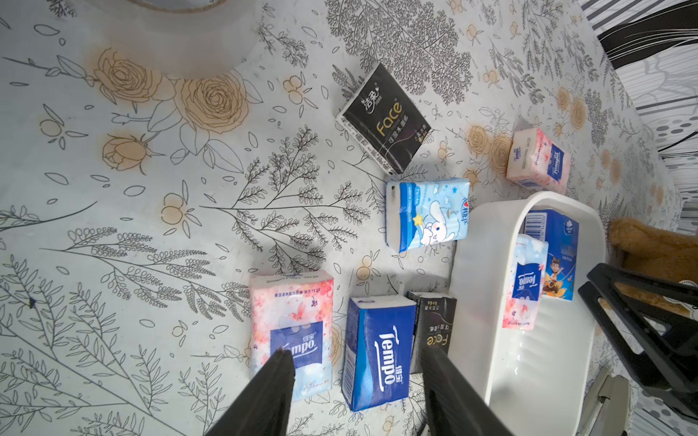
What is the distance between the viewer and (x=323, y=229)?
0.622ft

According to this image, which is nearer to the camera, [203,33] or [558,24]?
[203,33]

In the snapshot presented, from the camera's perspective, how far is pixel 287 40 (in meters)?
0.169

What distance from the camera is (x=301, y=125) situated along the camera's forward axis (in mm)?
177

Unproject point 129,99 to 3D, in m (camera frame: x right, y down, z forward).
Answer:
(-0.123, -0.062, 0.135)

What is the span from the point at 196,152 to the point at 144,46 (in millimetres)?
51

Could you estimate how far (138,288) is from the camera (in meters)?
0.142

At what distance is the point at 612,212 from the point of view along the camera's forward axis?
0.405 m

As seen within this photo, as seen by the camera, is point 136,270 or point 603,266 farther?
point 603,266

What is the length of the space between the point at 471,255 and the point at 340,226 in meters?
0.124

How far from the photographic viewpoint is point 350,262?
0.662ft

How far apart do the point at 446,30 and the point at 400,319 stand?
0.246m

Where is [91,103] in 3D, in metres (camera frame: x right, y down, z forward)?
(-0.137, -0.057, 0.129)

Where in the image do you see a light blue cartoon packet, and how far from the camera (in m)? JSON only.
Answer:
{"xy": [427, 213], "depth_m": 0.196}

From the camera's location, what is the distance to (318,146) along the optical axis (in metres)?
0.183

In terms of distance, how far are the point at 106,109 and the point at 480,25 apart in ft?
1.025

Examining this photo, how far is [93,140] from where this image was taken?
0.426ft

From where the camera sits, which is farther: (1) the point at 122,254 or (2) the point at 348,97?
(2) the point at 348,97
